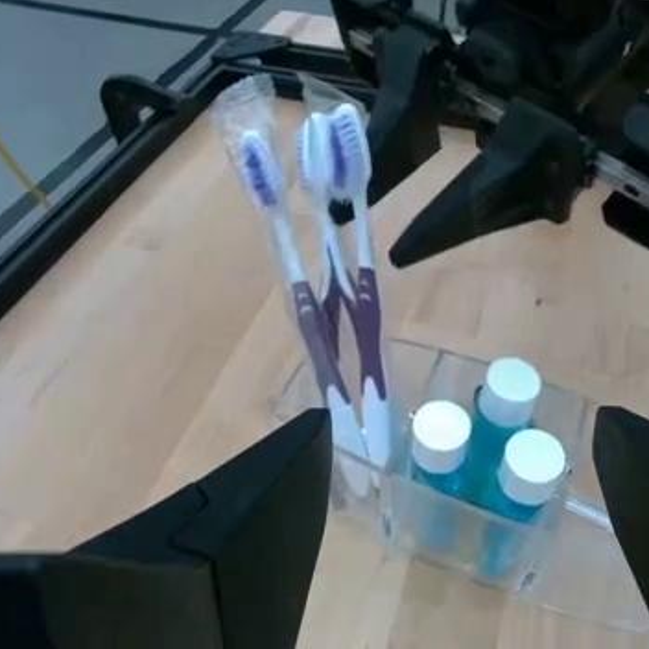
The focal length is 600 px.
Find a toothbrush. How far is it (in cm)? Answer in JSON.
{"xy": [349, 135], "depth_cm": 22.3}
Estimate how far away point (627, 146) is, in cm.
22.5
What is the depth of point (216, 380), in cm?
35.4
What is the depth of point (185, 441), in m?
0.329
